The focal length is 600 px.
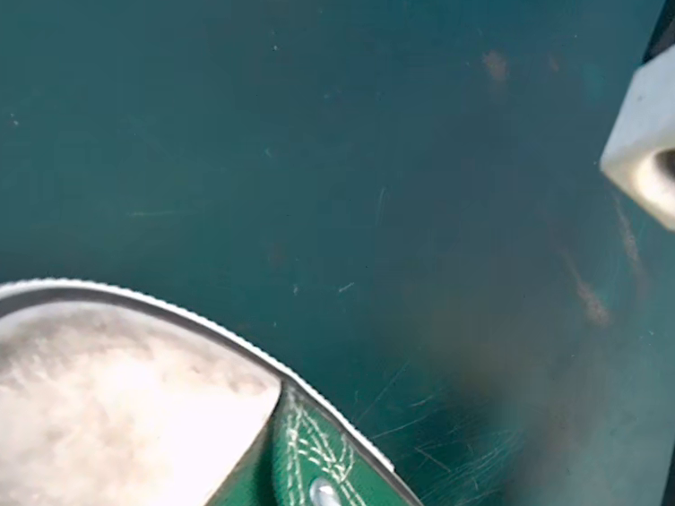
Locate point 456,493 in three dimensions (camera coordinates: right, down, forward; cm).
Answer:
(3.8, 7.2, 18.1)

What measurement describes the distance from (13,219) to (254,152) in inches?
2.68

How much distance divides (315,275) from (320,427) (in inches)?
2.52

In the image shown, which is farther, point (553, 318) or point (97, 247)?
point (553, 318)

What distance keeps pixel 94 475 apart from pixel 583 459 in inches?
6.85

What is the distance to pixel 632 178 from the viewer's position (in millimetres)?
109

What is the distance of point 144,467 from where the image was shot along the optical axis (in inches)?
4.37

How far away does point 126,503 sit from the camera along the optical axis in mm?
107

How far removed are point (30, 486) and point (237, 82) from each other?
13.7 centimetres

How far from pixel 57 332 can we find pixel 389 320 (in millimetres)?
105

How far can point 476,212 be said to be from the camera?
235 millimetres

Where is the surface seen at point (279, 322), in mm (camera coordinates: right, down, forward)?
(-16, 21, 179)

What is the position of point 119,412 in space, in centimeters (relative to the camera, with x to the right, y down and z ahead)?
(-3.9, 2.8, 11.3)

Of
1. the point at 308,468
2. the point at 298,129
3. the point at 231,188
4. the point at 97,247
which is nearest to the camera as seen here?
the point at 308,468

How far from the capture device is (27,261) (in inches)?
6.24

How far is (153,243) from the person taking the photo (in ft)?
0.570

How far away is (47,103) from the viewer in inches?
7.03

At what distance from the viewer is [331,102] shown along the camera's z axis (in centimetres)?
22.3

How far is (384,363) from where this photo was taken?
18.9 cm

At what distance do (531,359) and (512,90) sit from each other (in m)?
0.116

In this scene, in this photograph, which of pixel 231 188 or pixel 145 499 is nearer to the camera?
pixel 145 499

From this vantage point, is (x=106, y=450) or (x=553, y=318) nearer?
(x=106, y=450)

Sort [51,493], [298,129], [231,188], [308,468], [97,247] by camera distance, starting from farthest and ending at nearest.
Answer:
[298,129], [231,188], [97,247], [308,468], [51,493]
